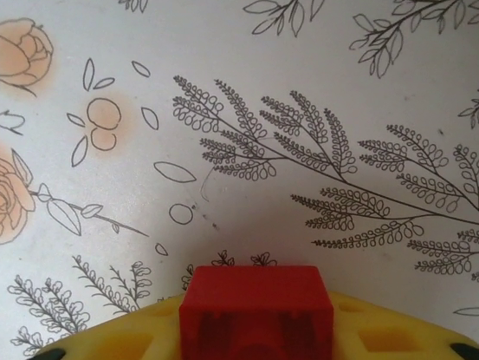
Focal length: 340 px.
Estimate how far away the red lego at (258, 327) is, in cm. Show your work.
True span ≈ 3.3 cm
Edges: (180, 327), (333, 327)
Apparent span = 333 − 180 = 153 px
Distance = focal length × true span / apparent span = 340 × 3.3 / 153 = 7.3 cm
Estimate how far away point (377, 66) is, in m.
0.082
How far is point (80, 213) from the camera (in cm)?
9.1
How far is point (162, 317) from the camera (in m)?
0.076
